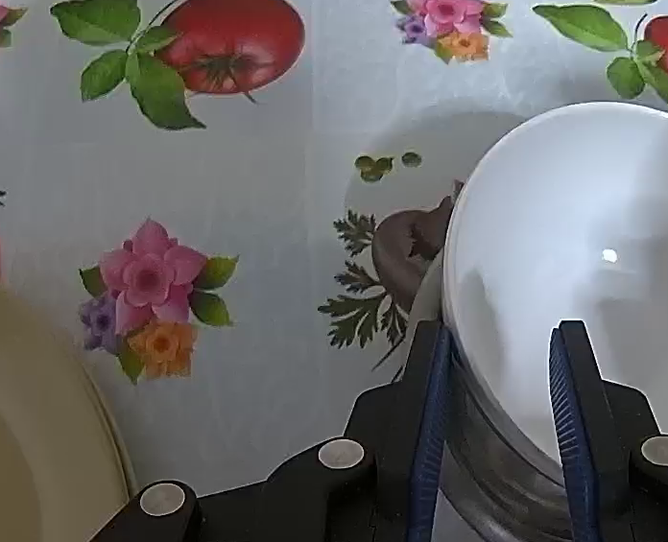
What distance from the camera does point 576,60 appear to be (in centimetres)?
25.3

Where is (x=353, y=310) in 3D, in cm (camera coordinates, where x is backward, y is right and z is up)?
(-20.3, 0.6, -1.3)

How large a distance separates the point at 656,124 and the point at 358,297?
11.3cm

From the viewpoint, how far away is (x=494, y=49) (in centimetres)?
25.3

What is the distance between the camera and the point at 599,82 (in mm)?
249

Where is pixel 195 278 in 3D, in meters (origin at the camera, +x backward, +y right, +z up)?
(-0.205, -0.049, -0.004)

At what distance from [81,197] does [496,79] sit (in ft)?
0.602

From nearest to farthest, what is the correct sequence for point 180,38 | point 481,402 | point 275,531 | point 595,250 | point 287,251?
point 275,531
point 481,402
point 595,250
point 287,251
point 180,38

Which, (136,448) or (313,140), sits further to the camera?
(313,140)

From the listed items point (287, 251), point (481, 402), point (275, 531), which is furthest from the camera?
point (287, 251)

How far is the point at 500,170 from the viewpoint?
0.471 ft

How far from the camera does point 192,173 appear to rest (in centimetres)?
22.0

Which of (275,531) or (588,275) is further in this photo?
(588,275)

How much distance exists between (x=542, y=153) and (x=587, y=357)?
71 mm

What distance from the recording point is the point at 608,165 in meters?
0.158

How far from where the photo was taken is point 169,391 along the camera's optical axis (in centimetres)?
19.0

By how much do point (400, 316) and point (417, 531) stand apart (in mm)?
131

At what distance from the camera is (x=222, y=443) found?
18.4 centimetres

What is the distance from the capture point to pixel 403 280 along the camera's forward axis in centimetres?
20.8

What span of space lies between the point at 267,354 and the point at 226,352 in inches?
0.55

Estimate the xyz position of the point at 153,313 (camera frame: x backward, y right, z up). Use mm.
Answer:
(-199, -63, -16)

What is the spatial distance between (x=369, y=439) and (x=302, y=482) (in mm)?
16
